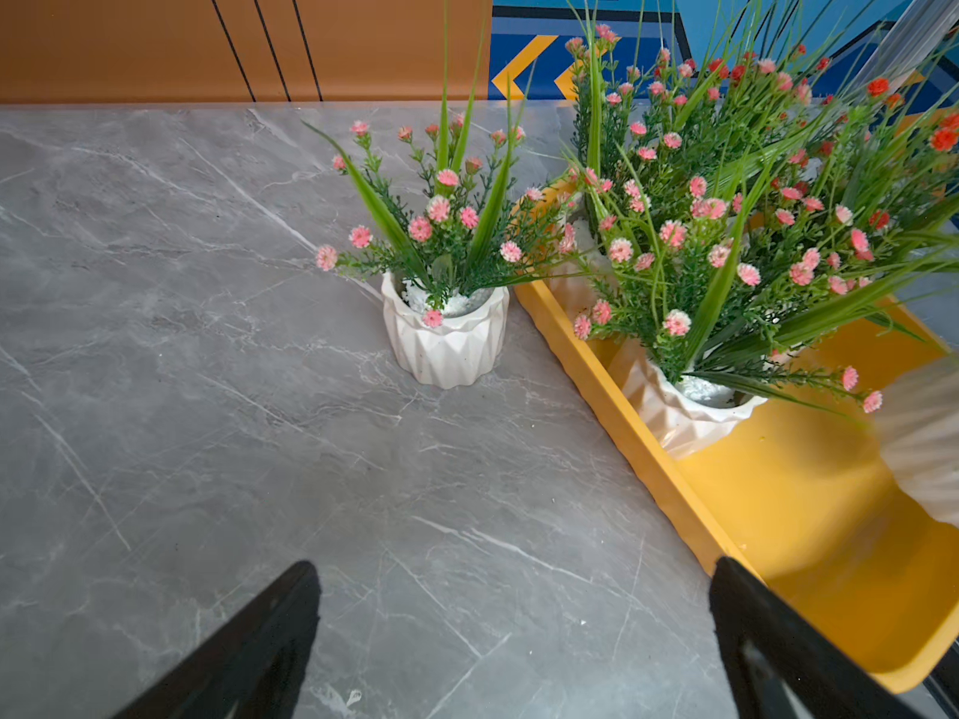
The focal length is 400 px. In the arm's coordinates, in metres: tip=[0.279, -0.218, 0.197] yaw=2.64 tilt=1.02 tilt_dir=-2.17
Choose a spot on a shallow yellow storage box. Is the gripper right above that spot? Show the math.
Shallow yellow storage box: at (791, 500)
Spot straight below the gripper: (472, 599)
Gap right in the picture ≈ 0.236 m
Gap up in the picture ≈ 0.060 m
Picture right, in the arm's axes = (cos(yaw), sin(yaw)) = (cos(2.64), sin(2.64)) = (-0.877, 0.481)
Picture up, in the arm's axes = (-sin(yaw), cos(yaw)) = (-0.481, -0.877)
Move = gap right × picture right + gap up × picture up = 0.236 × (-0.877, 0.481) + 0.060 × (-0.481, -0.877) = (-0.236, 0.061) m
Target = tip + move = (0.279, -0.218) + (-0.236, 0.061) = (0.043, -0.157) m
Length of the move = √((-0.236)² + 0.061²) = 0.244 m
Lined up (within 0.02 m)? 0.244 ≥ 0.02, so no
